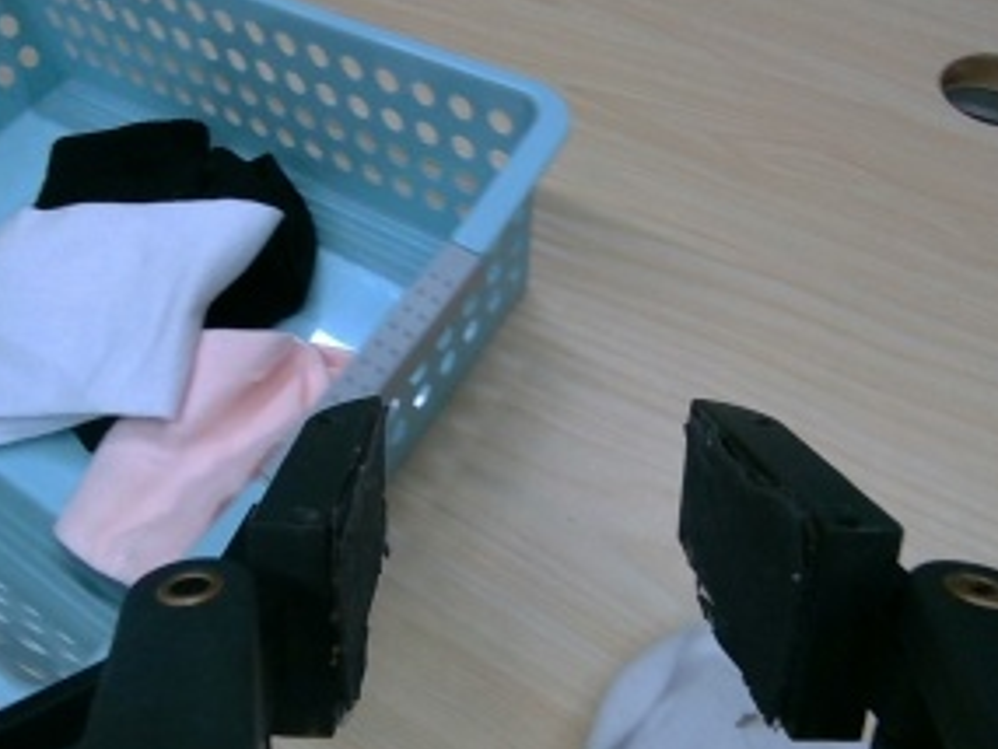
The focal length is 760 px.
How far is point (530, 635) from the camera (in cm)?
23.0
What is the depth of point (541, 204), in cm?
31.6
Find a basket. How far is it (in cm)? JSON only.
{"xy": [499, 110], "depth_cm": 23.7}
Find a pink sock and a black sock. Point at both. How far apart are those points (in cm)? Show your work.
Pink sock: pixel (190, 453), depth: about 24.7 cm
Black sock: pixel (162, 176), depth: about 31.2 cm
Difference in the image plane: about 11.5 cm
Depth difference = 31.2 - 24.7 = 6.5 cm
Straight-line distance = sqrt(difference in the image plane^2 + depth difference^2) = sqrt(11.5^2 + 6.5^2) = 13.2 cm
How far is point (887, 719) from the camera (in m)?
0.069
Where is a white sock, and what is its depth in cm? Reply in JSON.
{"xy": [57, 306], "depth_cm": 26.1}
